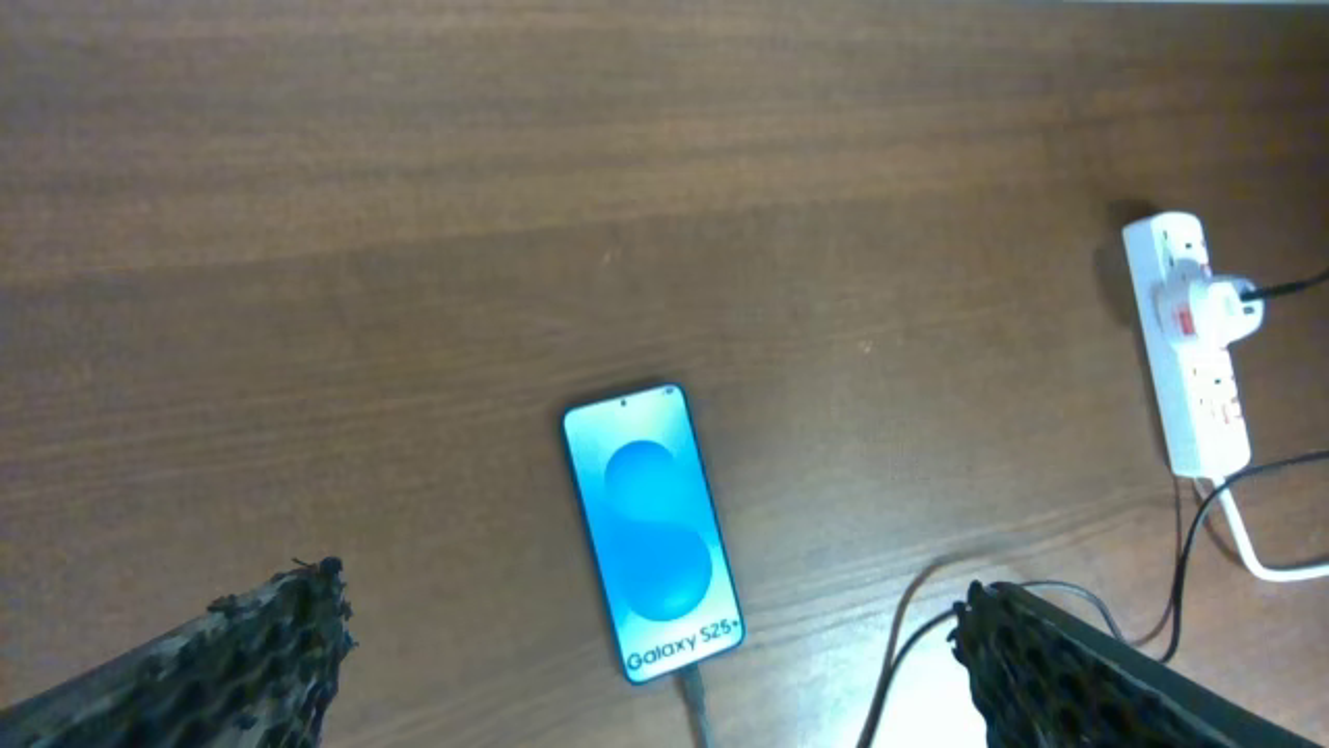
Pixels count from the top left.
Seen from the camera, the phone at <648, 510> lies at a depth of 15 inches.
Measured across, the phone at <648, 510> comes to 3 inches.
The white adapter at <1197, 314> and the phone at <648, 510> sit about 17 inches from each other.
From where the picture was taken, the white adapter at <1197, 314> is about 19 inches away.
